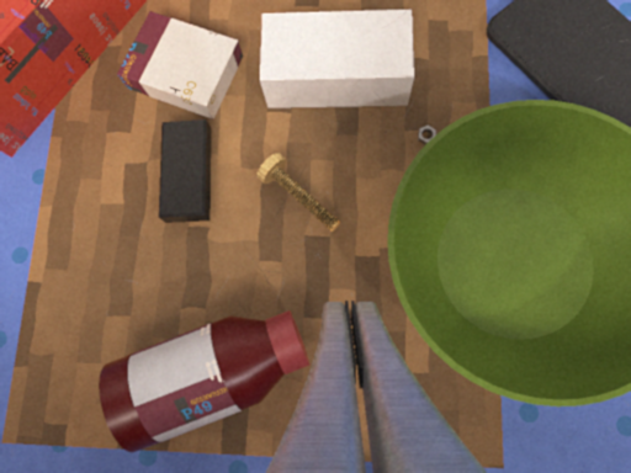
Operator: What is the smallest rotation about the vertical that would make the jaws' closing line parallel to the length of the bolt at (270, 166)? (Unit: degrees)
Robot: Approximately 44 deg
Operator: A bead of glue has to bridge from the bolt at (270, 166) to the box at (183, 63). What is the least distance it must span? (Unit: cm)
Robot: Approximately 5.0 centimetres
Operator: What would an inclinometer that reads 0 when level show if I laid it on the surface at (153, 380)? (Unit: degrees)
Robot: Approximately 12 deg
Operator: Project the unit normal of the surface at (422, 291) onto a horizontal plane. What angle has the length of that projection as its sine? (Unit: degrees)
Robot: Approximately 54 deg
